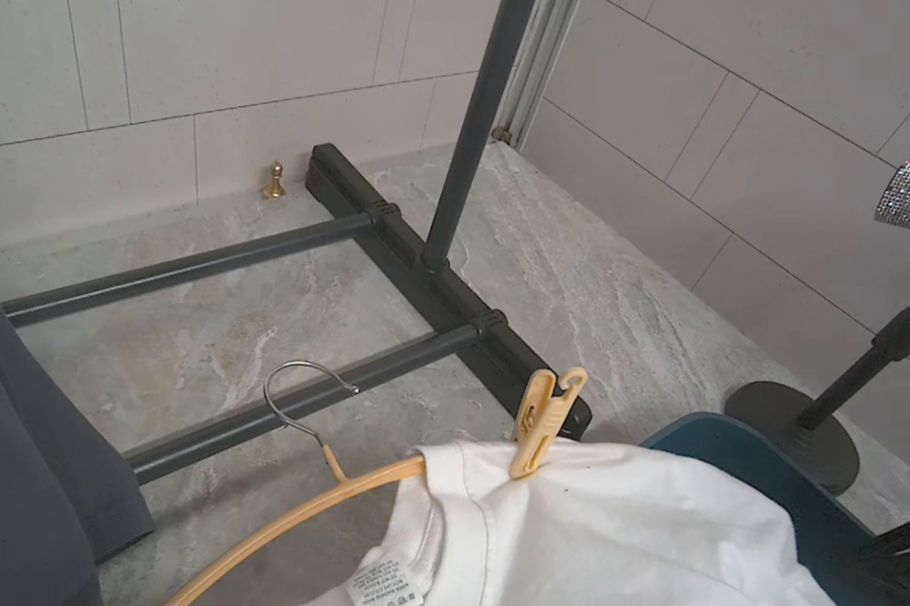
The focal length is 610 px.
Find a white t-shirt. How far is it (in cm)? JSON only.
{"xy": [610, 581], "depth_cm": 28.1}
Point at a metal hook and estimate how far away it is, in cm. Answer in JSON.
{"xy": [325, 369], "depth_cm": 47.0}
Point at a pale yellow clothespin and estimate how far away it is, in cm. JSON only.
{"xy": [543, 411], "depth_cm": 31.0}
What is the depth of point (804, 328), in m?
0.65
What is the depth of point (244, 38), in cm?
53.3
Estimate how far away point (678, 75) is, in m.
0.66
